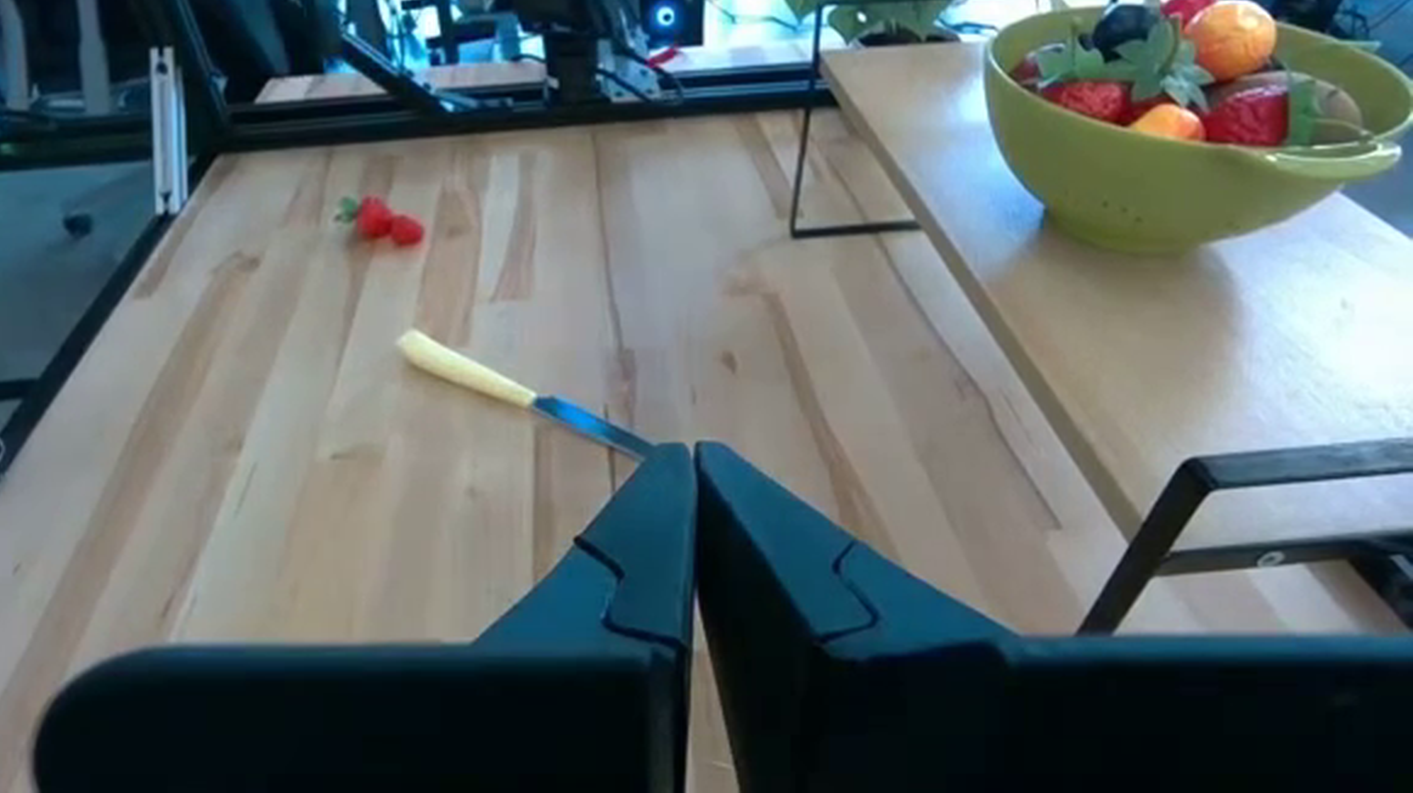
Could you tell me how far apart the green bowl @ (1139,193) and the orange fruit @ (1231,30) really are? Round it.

7 centimeters

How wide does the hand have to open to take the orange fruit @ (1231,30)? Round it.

3 centimeters

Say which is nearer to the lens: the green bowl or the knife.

the green bowl

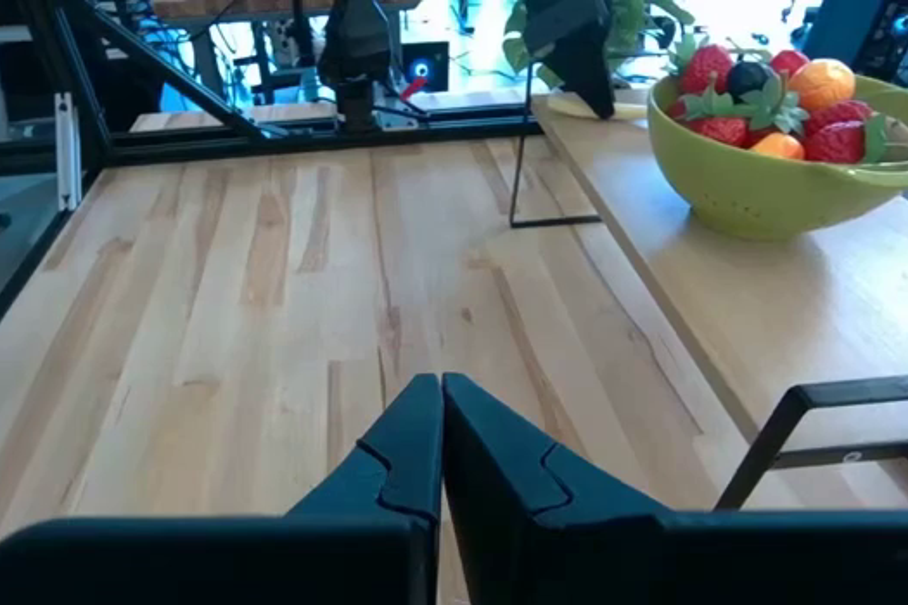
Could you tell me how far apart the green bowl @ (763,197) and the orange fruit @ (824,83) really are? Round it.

7 centimeters

